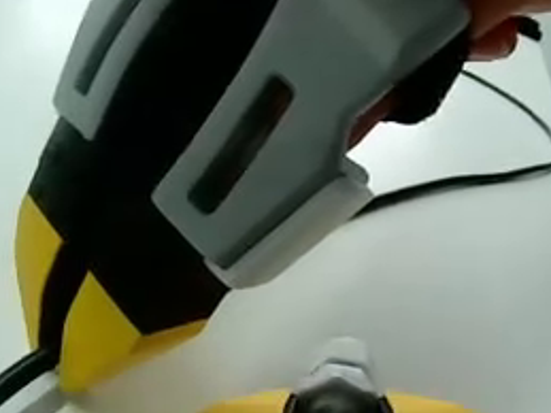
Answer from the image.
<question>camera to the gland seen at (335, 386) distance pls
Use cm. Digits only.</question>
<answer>11.5</answer>
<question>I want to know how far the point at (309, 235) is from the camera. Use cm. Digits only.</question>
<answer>8.6</answer>
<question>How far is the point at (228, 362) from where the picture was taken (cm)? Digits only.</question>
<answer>13.9</answer>
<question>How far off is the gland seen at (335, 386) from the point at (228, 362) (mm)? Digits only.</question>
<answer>39</answer>
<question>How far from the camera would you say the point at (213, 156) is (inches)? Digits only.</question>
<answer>3.3</answer>
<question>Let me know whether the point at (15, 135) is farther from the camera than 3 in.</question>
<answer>yes</answer>
